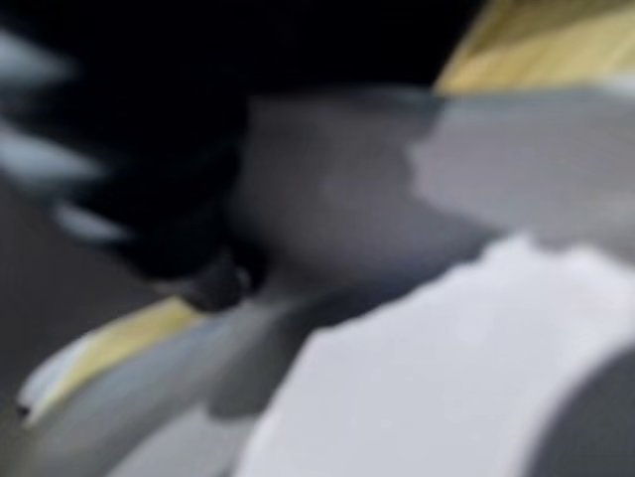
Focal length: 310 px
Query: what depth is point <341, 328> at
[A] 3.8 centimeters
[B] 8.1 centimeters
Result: B
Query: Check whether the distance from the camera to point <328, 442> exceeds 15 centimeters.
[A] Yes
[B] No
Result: B
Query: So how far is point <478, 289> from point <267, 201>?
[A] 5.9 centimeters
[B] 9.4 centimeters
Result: A
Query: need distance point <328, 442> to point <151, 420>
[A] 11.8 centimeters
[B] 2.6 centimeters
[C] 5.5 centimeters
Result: C
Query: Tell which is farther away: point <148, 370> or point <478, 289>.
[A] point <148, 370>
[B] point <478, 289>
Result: A
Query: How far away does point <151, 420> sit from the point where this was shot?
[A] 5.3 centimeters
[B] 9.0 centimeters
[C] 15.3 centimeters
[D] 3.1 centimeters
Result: B
